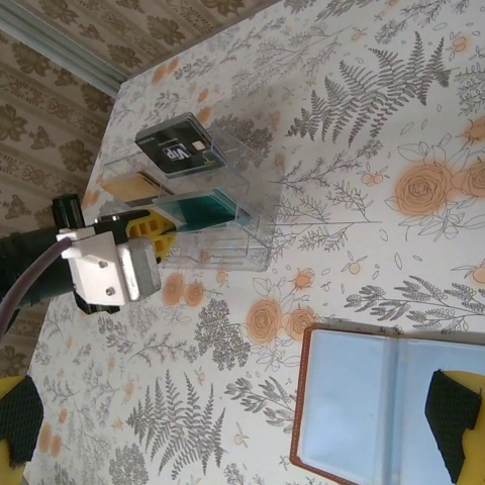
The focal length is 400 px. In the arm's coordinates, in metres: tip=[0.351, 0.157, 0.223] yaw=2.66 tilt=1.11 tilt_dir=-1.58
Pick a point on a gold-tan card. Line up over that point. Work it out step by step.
Gold-tan card: pixel (133, 185)
Going straight down, the gripper lands at: (477, 420)
Error right in the picture ~ -0.242 m
Error up in the picture ~ 0.241 m
Picture right, in the arm's axes = (cos(yaw), sin(yaw)) = (cos(2.66), sin(2.66)) = (-0.886, 0.463)
Picture up, in the arm's axes = (-sin(yaw), cos(yaw)) = (-0.463, -0.886)
Move = error right * picture right + error up * picture up = -0.242 * (-0.886, 0.463) + 0.241 * (-0.463, -0.886) = (0.103, -0.326) m
Goal = tip + move = (0.351, 0.157) + (0.103, -0.326) = (0.454, -0.169) m
Distance to move = sqrt(0.103**2 + (-0.326)**2) = 0.342 m
Lined up before the move (within 0.02 m)? 0.342 >= 0.02, so no
